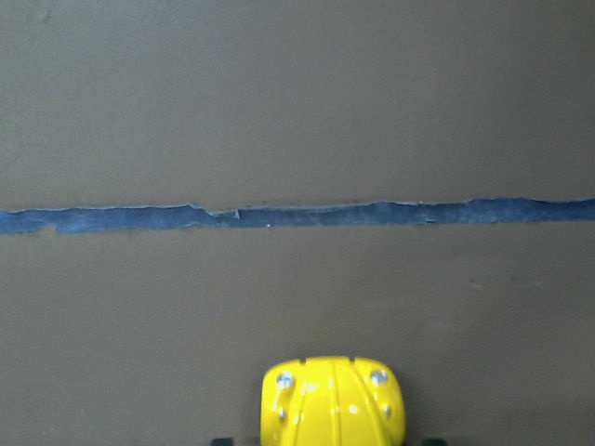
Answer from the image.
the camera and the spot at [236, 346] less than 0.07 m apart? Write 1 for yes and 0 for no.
0
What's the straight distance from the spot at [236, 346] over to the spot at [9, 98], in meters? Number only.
0.128
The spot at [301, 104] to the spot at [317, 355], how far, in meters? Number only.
0.096
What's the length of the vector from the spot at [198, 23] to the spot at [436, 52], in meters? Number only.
0.096
